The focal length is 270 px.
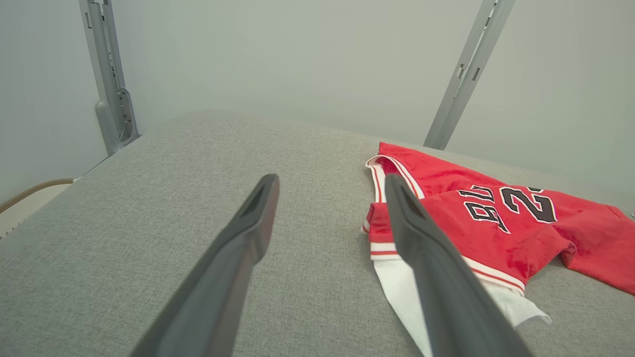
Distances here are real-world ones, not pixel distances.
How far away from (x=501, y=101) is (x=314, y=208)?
2.412 ft

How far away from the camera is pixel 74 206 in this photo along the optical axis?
0.28 m

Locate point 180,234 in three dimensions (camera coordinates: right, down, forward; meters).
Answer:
(-0.134, 0.055, 0.262)

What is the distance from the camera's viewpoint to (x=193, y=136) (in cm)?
41.9

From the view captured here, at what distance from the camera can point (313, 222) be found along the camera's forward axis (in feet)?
0.98

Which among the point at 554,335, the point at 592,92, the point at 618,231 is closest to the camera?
the point at 554,335

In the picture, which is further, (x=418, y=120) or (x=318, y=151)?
(x=418, y=120)

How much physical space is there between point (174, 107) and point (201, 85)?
0.13 m

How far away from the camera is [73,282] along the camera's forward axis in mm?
213

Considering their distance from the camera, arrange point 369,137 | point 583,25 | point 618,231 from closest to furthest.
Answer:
1. point 618,231
2. point 369,137
3. point 583,25

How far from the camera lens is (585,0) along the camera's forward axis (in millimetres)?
589

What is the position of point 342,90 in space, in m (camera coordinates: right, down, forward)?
(0.073, -0.258, 0.770)

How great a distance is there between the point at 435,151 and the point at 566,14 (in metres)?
0.54

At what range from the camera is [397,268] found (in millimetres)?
258

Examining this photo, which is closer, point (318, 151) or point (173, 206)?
point (173, 206)

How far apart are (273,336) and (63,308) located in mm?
161

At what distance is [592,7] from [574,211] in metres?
0.62

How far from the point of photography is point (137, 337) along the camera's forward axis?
0.19m

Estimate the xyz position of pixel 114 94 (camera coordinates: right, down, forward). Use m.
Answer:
(-0.604, -0.252, 0.772)

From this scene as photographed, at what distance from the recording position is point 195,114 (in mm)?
522

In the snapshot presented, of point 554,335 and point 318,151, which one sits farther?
point 318,151

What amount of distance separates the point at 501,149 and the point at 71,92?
1.19 m

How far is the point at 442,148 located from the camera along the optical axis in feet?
2.78
